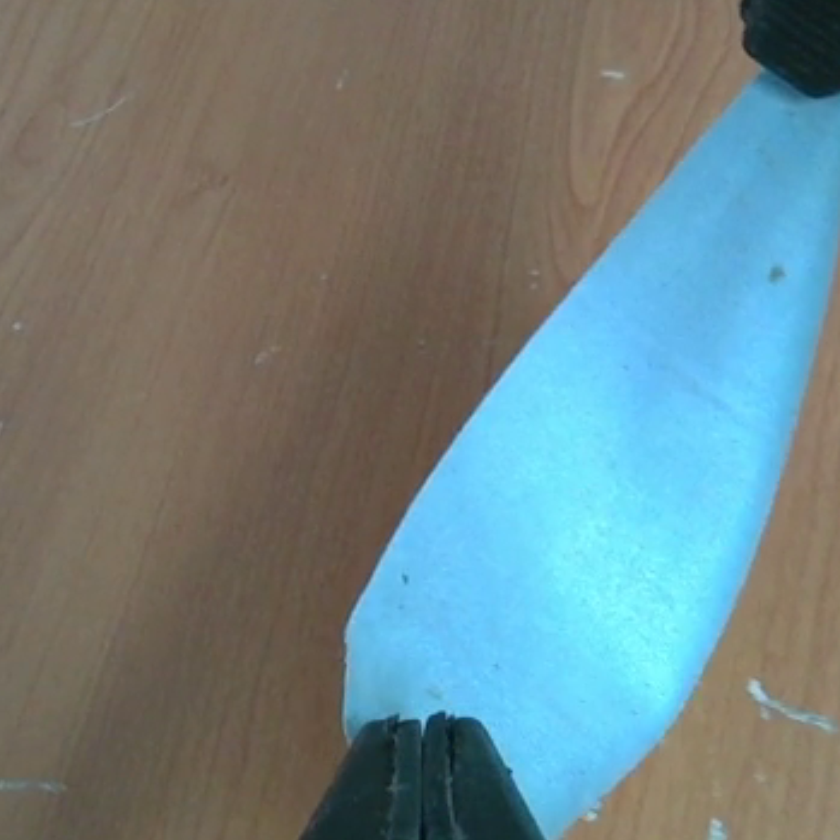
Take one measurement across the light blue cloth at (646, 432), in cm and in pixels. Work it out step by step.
Real size ≈ 4.3 cm
Edges: (515, 363), (770, 498)
Size in the image = sqrt((770 - 515)^2 + (498 - 363)^2) = 289 px
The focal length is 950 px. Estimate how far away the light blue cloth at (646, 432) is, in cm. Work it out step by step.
Depth = focal length * real size / size in the image = 950 * 4.3 / 289 = 14.1 cm
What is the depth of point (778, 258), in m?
0.136
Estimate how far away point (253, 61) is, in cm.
32.6
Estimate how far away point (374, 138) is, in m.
0.303
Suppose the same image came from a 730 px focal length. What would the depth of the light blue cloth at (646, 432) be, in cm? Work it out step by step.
Depth = focal length * real size / size in the image = 730 * 4.3 / 289 = 10.9 cm
